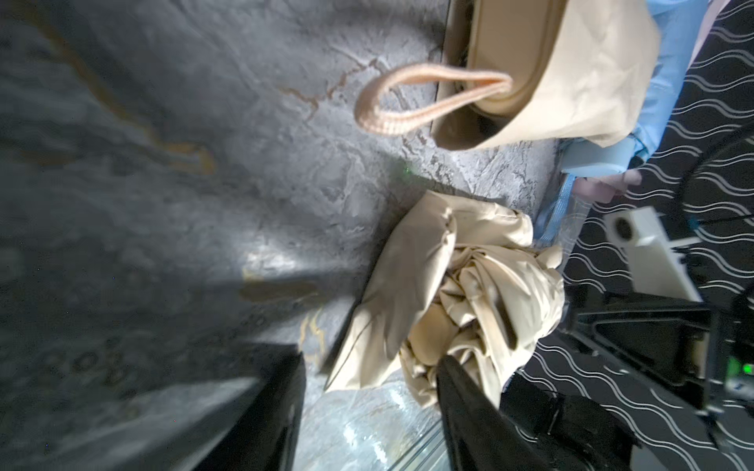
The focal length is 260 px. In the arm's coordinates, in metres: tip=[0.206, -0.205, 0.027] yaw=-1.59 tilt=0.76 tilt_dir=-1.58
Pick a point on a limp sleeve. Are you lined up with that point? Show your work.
Limp sleeve: at (387, 302)
Spot straight below the gripper: (347, 347)
Offset right in the picture: about 0.015 m
Offset up in the picture: about 0.017 m
Picture right, in the arm's axes = (cos(yaw), sin(yaw)) = (cos(-1.59), sin(-1.59)) = (-0.019, -1.000)
Picture up, in the arm's axes = (-sin(yaw), cos(yaw)) = (1.000, -0.019)
Move = offset right * picture right + offset up * picture up = 0.015 * (-0.019, -1.000) + 0.017 * (1.000, -0.019) = (0.017, -0.015) m
New position = tip + move = (0.206, -0.205) + (0.017, -0.015) = (0.223, -0.220) m
Distance to move = sqrt(0.017^2 + (-0.015)^2) = 0.023 m
Lined up (within 0.02 m)? 0.023 >= 0.02, so no
